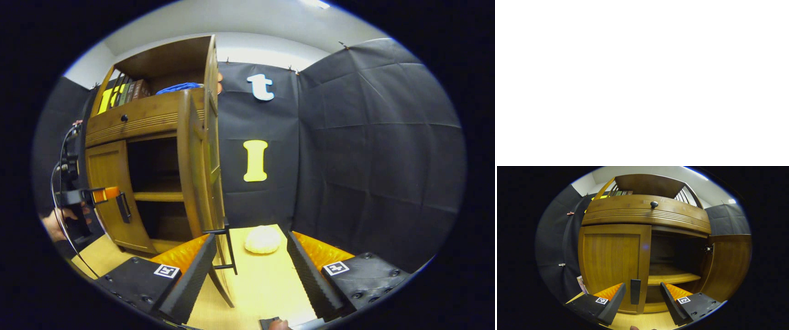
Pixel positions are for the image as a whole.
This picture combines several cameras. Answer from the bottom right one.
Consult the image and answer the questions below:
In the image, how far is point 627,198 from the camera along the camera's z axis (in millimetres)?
216

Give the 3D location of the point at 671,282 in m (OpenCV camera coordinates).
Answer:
(0.114, 0.153, 0.247)

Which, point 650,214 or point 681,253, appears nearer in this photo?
point 650,214

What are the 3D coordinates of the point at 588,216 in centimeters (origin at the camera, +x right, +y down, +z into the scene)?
(-21.8, -14.6, 20.5)

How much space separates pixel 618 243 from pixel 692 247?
391 millimetres

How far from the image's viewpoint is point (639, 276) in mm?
233

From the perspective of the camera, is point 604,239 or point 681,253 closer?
point 604,239

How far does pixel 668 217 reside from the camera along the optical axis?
8.52 inches

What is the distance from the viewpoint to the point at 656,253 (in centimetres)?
59.8

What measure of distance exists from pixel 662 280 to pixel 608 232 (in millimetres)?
293

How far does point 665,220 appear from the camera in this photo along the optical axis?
0.216m

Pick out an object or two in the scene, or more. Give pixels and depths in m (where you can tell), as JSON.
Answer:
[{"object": "round knob", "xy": [654, 204], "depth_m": 0.198}, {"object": "bare shelf", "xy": [672, 277], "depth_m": 0.290}, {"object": "book", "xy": [581, 282]}, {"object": "wooden shoe cabinet", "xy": [645, 213], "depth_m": 0.216}]

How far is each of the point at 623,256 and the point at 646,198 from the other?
10.31 inches

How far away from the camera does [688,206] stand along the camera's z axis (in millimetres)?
216

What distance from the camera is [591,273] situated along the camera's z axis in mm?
225

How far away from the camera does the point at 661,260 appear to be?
1.969ft

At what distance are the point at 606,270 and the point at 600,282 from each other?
7.8 centimetres
